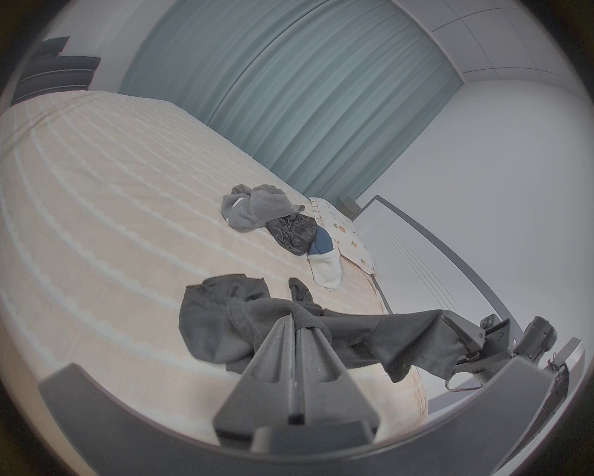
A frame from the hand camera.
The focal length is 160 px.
**camera-to-spot at <298, 174> minus camera-to-spot at <226, 356>? I need it in centimetres. No need to be exact.**
by 137 centimeters

**camera-to-spot at <324, 160> minus camera-to-spot at <284, 205>? I need it in centimetres. No need to be exact.**
by 95 centimeters

**camera-to-spot at <231, 123> minus camera-to-spot at <271, 246>? I need it in centimetres. No need to be exact.**
by 76 centimeters

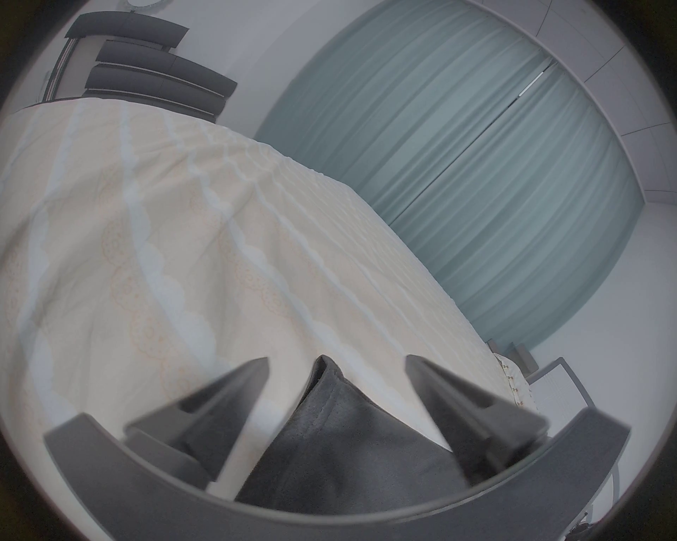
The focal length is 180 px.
**camera-to-spot at <463, 194> minus camera-to-spot at <315, 237>? I need it in centimetres. No need to be exact.**
by 79 centimeters

**camera-to-spot at <343, 136> minus camera-to-spot at <225, 132>? I need it in centimetres. No need to be exact.**
by 94 centimeters

